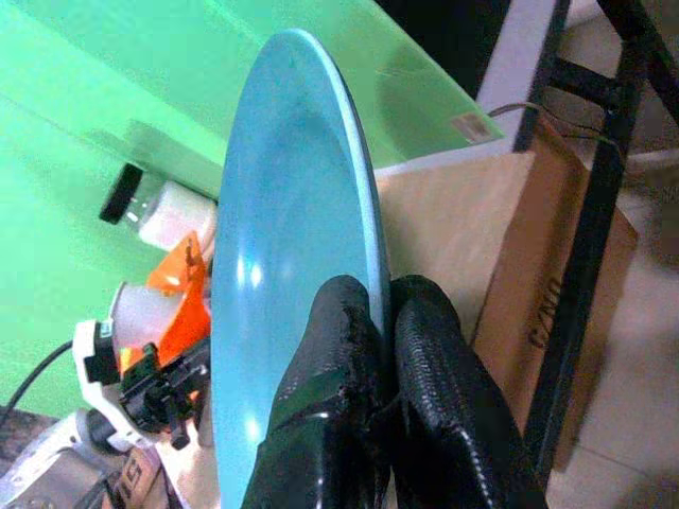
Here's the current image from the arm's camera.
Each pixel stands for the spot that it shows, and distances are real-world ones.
* **pixel (22, 177) distance from pixel (295, 112):** 67cm
* **viewer distance to pixel (295, 112):** 18cm
* **pixel (418, 87) / pixel (605, 429) distance:** 76cm
* **pixel (424, 245) camera range:** 27cm
* **est. distance pixel (128, 21) to pixel (241, 301):** 19cm
* **closer: pixel (605, 429) or pixel (241, 301):** pixel (241, 301)
